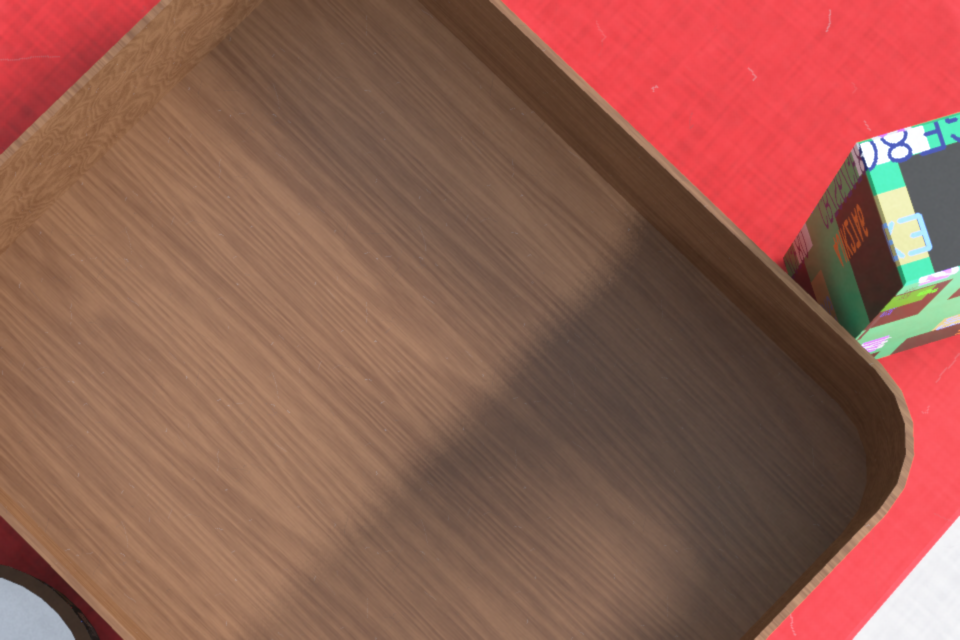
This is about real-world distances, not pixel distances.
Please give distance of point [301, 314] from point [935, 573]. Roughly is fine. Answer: Approximately 70 centimetres
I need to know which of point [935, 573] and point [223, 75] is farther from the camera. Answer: Point [935, 573]
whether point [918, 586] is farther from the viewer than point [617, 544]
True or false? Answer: True
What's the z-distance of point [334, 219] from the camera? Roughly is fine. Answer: Approximately 91 centimetres
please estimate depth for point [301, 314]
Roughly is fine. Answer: Approximately 90 centimetres
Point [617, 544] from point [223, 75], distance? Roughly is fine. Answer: Approximately 20 centimetres
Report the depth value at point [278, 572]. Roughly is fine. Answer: Approximately 89 centimetres
